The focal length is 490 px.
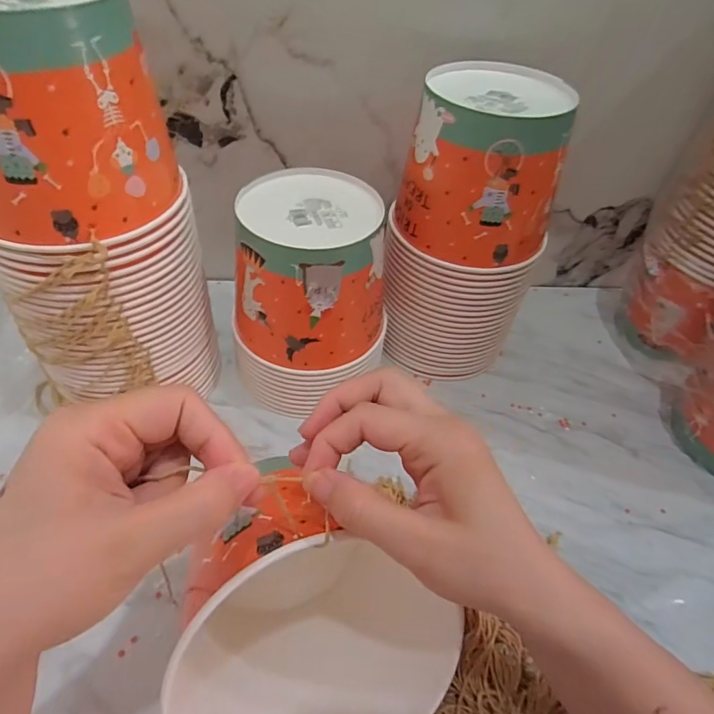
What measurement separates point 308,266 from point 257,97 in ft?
0.74

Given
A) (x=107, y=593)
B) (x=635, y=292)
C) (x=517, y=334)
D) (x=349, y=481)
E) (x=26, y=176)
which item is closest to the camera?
(x=107, y=593)

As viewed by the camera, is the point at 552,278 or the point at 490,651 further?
the point at 552,278

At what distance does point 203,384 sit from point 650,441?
500mm

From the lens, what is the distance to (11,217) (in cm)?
32.1

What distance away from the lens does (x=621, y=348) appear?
0.65m

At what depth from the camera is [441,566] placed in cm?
21.0

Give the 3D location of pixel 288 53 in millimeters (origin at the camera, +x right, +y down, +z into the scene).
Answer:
(-67, -295, 473)

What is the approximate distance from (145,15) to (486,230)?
1.192 ft

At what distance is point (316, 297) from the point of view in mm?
417

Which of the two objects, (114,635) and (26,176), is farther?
(114,635)

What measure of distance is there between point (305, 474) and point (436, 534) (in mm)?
68

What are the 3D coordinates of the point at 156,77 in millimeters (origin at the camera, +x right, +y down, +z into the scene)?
(-195, -272, 475)

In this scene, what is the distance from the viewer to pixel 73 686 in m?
0.35

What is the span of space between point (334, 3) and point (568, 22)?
0.23 m

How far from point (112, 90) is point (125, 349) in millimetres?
197

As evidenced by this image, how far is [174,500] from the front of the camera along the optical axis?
18.4 cm

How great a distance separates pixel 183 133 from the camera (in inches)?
20.42

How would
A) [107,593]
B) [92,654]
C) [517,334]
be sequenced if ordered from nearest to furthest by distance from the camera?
[107,593] → [92,654] → [517,334]

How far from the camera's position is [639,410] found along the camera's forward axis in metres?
0.58

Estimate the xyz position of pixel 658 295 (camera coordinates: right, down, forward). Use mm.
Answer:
(344, -70, 555)

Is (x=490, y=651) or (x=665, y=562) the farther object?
(x=665, y=562)

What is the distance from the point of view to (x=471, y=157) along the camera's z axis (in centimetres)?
39.9
